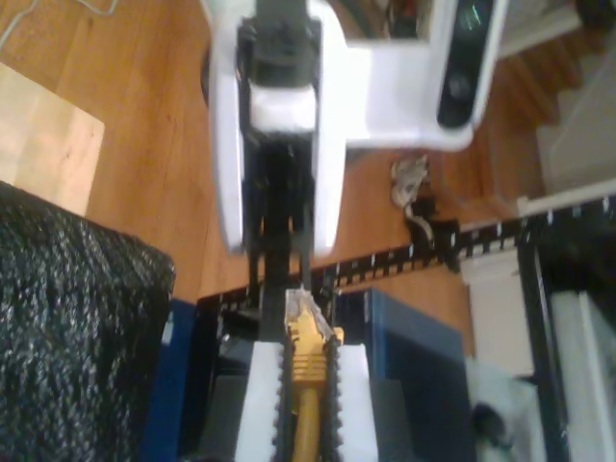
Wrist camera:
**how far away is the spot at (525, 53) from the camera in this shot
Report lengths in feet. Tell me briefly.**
Approximately 16.3 ft.

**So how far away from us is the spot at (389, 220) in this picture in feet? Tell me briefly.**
I'd estimate 13.0 ft.

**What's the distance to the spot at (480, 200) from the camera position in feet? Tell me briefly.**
Approximately 14.6 ft.

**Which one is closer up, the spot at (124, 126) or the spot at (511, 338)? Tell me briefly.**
The spot at (124, 126), it seems.

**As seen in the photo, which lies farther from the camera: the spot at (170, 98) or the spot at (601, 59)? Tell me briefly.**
The spot at (601, 59) is more distant.

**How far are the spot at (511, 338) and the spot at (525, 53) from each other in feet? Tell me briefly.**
Roughly 7.8 ft in a straight line.

